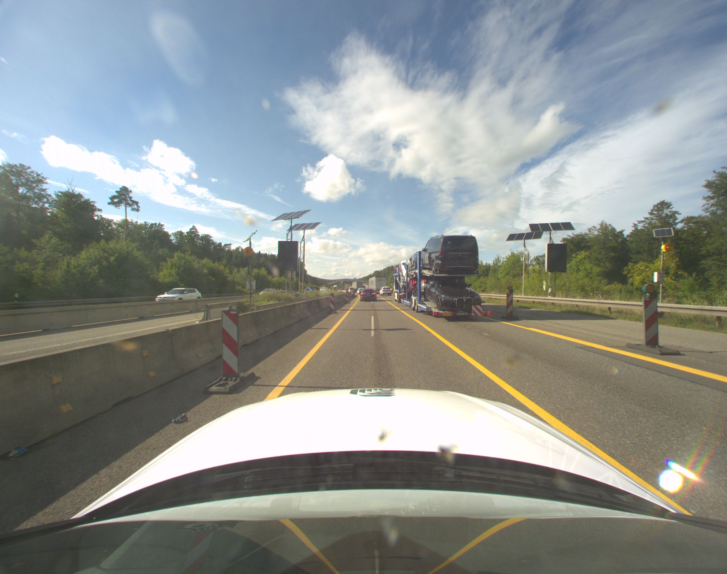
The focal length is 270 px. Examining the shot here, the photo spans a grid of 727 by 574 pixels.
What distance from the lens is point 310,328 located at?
404 inches

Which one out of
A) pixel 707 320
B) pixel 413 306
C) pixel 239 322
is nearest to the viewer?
pixel 239 322

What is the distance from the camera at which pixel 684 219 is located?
66.3 m

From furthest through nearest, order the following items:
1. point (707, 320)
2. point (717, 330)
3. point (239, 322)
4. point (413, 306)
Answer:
point (413, 306) > point (707, 320) > point (717, 330) > point (239, 322)

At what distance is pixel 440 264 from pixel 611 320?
7136 mm

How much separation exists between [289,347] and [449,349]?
3998 mm

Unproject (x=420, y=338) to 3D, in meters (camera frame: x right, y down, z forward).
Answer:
(1.50, 1.52, 7.91)

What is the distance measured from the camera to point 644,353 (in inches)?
233

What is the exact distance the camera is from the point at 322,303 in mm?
19244

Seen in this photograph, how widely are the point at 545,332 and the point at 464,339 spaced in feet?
9.90

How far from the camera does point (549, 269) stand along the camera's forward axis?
19.5m

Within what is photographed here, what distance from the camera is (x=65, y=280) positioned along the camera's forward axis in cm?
2373

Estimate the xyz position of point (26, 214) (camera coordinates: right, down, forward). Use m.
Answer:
(-62.88, -12.94, 50.02)

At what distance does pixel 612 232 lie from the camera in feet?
249

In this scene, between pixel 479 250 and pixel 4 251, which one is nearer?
pixel 479 250

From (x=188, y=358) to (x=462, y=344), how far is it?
6099mm

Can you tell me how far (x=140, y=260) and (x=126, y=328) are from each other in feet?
89.2

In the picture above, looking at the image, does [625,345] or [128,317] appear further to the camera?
[128,317]

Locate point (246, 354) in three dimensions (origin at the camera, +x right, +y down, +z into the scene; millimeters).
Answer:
(-1990, 1109, 4444)

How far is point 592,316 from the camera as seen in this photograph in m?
12.9

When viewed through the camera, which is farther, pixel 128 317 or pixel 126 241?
pixel 126 241

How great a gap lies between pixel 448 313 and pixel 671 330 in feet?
22.3

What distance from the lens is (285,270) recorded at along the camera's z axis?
18897mm
